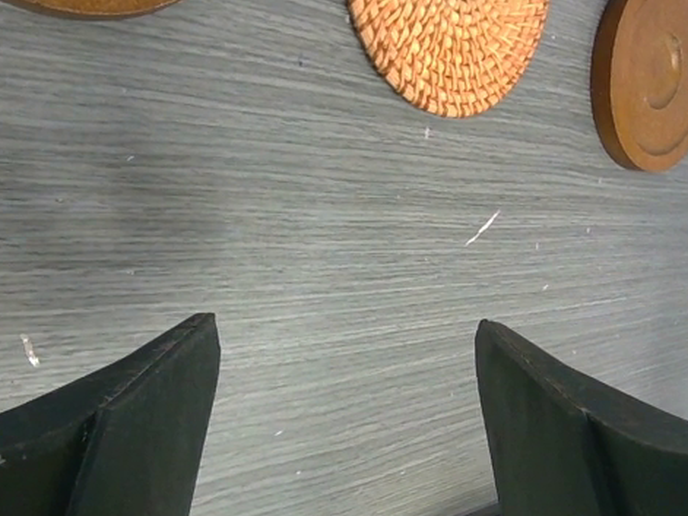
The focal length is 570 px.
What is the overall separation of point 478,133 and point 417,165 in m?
0.037

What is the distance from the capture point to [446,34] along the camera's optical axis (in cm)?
22.1

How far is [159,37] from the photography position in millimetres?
169

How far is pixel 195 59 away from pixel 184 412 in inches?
4.34

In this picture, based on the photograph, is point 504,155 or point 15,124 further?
point 504,155

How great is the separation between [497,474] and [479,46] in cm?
17.3

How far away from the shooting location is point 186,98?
0.177 metres

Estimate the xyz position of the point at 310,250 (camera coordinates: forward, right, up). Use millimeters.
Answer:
(212, -12, 3)

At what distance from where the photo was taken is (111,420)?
0.082m

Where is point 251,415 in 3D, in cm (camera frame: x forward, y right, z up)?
(21.2, -3.4, -5.8)

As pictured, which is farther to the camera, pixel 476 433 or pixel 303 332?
pixel 476 433

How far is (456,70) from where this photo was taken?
0.747 feet

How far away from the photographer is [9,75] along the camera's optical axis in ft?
0.493

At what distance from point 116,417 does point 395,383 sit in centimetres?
17.7

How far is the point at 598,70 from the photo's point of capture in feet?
0.919

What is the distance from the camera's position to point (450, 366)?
0.267m

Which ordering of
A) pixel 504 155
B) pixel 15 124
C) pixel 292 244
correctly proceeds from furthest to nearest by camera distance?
pixel 504 155, pixel 292 244, pixel 15 124

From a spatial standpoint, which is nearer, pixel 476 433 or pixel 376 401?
pixel 376 401

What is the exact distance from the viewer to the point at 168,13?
0.556ft

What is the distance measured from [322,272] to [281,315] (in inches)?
0.88

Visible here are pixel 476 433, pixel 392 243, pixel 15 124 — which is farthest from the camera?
pixel 476 433

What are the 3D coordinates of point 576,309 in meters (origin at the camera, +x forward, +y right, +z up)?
(0.315, 0.129, -0.029)

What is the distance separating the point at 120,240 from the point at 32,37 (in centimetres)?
5.9
